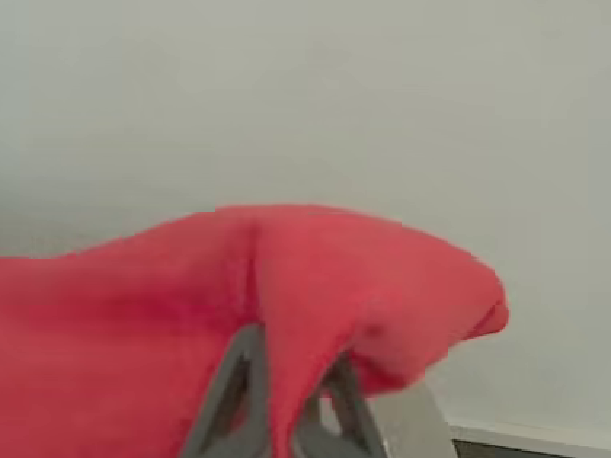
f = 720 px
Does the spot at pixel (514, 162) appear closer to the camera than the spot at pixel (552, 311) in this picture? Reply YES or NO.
YES
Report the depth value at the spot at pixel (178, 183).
approximately 47.0 centimetres
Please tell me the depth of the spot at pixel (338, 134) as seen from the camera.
approximately 45.6 centimetres
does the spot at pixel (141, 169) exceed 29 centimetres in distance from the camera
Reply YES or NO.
YES
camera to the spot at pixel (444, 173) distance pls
approximately 48.0 centimetres
